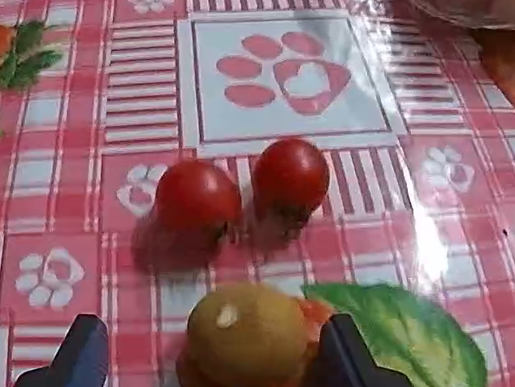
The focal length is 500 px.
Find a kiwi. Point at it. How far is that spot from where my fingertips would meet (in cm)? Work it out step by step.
Where the fingertips would meet: pixel (210, 331), depth ≈ 13.1 cm
Kiwi: pixel (248, 341), depth ≈ 10.4 cm
Forward = object depth − fingertip depth = 10.4 − 13.1 = -2.7 cm
Right of the fingertips ≈ 0.8 cm
Down from the fingertips ≈ -0.5 cm
Distance = √(forward² + right² + down²) = √((-2.7)² + 0.8² + (-0.5)²) = 2.9 cm
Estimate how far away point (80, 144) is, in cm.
15.8
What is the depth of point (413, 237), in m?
0.14
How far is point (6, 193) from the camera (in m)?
0.15
